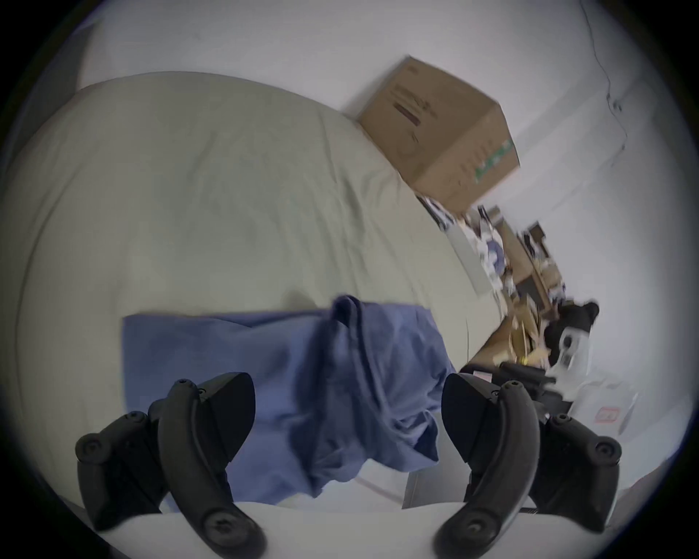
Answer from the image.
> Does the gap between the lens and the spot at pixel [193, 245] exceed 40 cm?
no
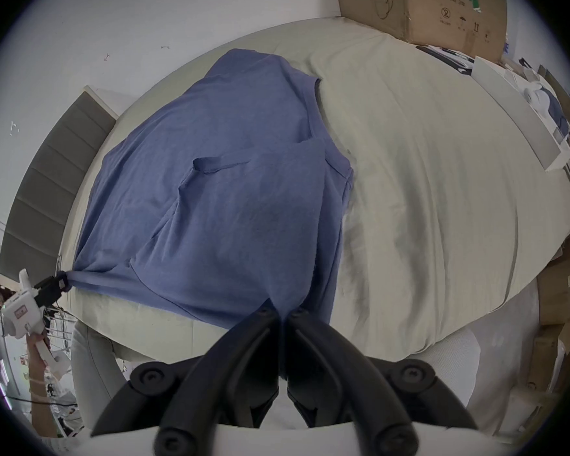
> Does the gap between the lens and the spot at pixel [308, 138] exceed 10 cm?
yes
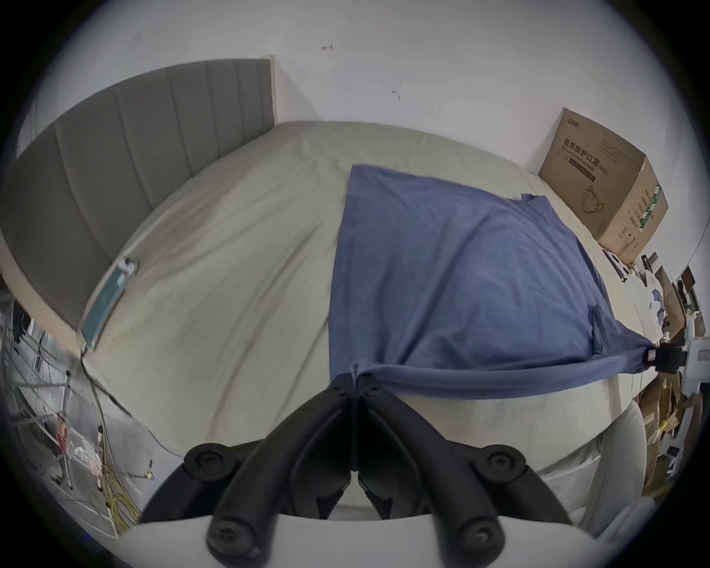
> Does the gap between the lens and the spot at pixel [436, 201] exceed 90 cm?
no
